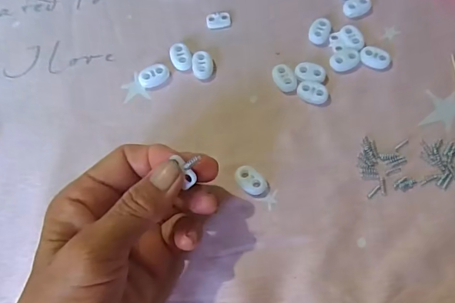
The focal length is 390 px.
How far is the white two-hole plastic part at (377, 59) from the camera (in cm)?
28.4
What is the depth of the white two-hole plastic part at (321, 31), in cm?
29.4
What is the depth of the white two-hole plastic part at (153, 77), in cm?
28.5
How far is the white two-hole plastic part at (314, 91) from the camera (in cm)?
27.8
